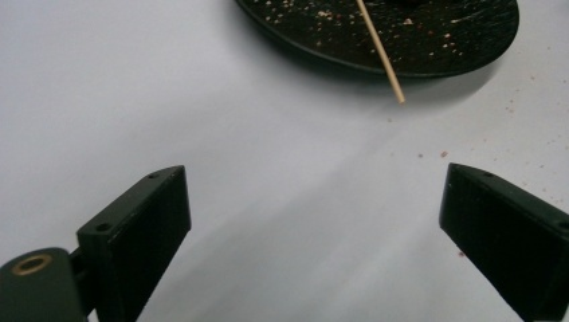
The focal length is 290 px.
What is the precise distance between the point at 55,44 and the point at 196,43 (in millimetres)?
84

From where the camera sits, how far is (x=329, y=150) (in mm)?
157

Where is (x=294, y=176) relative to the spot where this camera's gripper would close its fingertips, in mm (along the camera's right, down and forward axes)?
(-5, 0, 35)

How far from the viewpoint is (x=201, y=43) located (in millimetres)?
188

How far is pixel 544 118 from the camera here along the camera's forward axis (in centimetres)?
18.3

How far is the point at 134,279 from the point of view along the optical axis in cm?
6.5

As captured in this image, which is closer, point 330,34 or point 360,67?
point 360,67

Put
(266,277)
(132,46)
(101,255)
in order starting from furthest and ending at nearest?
(132,46) → (266,277) → (101,255)

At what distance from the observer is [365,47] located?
180mm

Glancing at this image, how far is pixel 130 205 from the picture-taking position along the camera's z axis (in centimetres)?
6.7

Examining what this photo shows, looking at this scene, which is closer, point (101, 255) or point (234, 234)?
point (101, 255)

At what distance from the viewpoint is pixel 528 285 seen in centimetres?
6.6

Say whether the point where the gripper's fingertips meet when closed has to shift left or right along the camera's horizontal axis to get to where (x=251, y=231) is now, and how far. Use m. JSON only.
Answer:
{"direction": "left", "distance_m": 0.025}

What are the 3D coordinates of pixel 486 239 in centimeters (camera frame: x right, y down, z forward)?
(5.4, 2.1, 7.8)

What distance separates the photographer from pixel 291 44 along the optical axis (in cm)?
16.0

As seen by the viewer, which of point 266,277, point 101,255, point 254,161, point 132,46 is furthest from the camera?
point 132,46

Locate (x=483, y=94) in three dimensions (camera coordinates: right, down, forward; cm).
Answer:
(13.0, -4.4, 18.9)

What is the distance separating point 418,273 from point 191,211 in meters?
0.106

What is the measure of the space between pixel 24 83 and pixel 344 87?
0.598 ft

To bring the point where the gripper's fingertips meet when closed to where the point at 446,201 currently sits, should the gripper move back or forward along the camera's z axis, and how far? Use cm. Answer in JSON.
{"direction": "back", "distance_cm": 1.9}

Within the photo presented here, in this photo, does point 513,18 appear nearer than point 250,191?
No

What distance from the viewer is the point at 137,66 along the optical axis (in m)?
0.174

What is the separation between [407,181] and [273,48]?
11.8cm

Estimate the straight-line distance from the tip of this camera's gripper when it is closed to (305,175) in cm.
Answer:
3.5

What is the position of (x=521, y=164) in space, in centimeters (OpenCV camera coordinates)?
(13.4, 0.2, 16.4)

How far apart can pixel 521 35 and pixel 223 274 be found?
27.5cm
